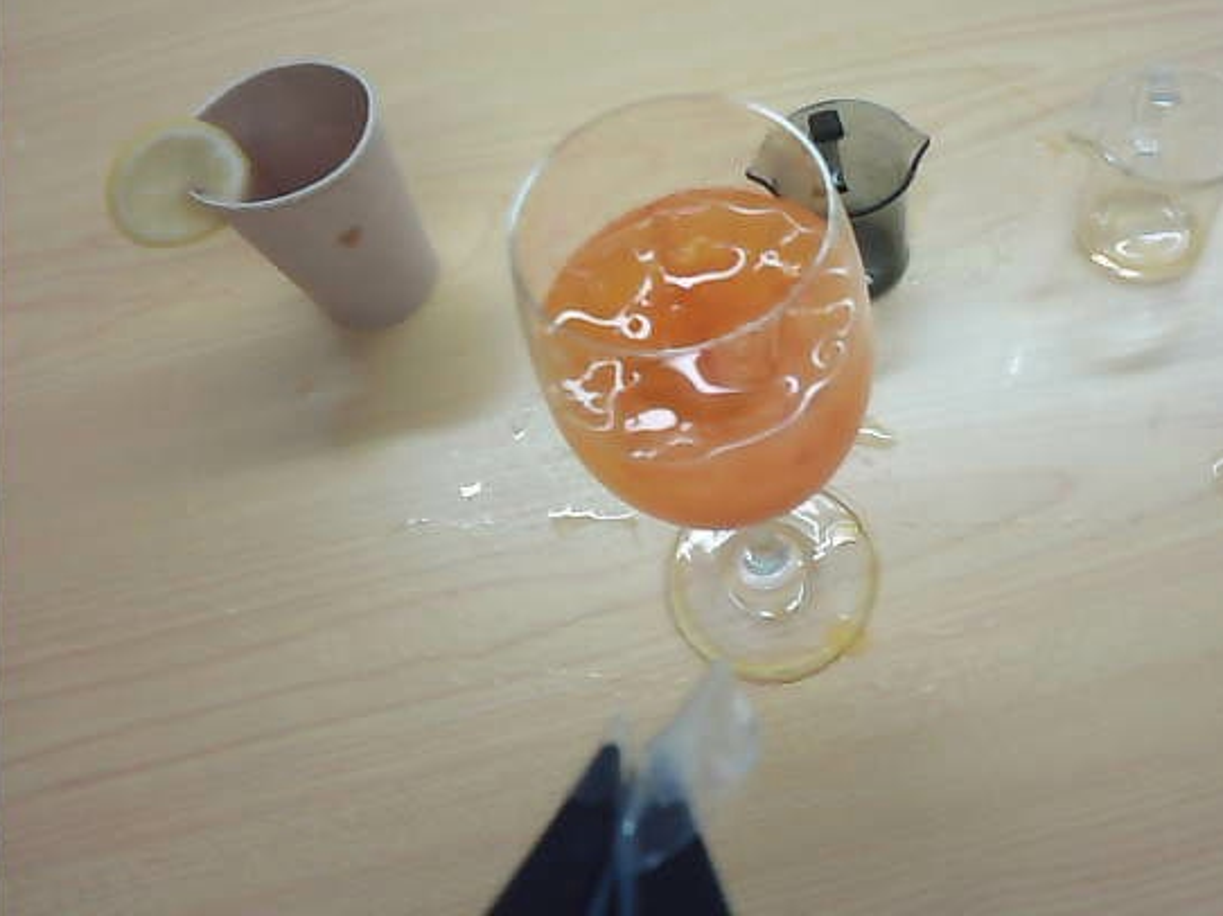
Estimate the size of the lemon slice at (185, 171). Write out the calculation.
Real span: about 4.9 cm
Endpoints: (124, 232), (225, 132)
Apparent span = sqrt((225 - 124)^2 + (232 - 132)^2) = 142 px
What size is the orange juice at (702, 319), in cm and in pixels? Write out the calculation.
Real span: about 7.6 cm
Endpoints: (702, 190), (702, 526)
Apparent span = 526 - 190 = 336 px
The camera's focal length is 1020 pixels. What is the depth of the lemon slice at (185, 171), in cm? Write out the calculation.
Depth = focal length * real span / apparent span = 1020 * 4.9 / 142 = 35.2 cm
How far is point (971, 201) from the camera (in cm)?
44.3
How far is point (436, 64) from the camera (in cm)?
53.3
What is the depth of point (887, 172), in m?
0.410
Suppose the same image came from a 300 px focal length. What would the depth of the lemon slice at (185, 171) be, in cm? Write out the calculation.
Depth = focal length * real span / apparent span = 300 * 4.9 / 142 = 10.4 cm
